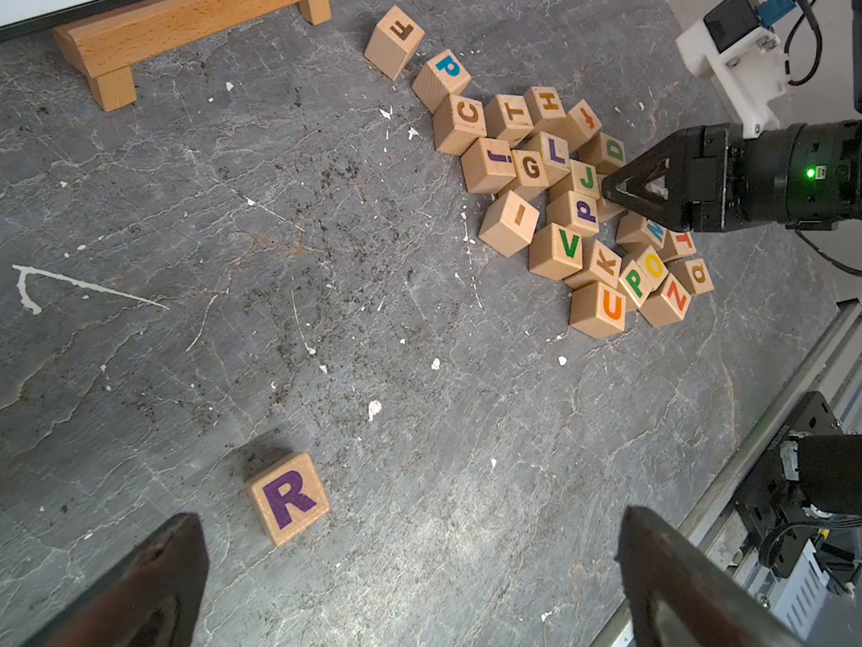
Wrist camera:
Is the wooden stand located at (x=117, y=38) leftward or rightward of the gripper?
Left.
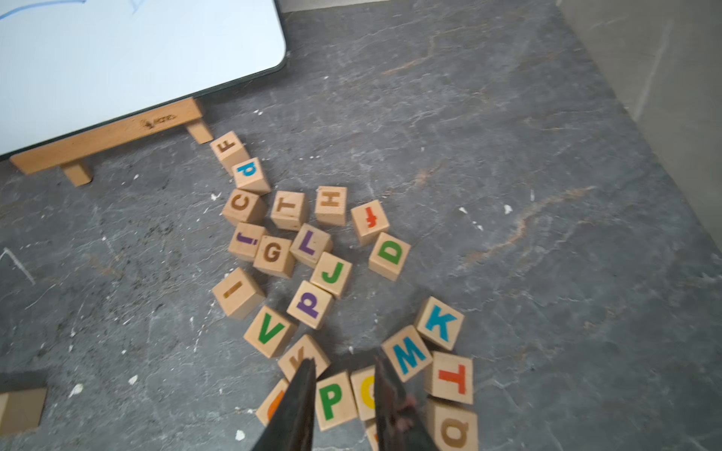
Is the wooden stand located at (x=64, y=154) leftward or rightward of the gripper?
Left.
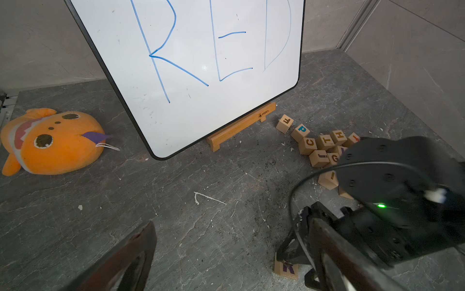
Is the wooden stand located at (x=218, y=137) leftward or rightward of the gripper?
Left.
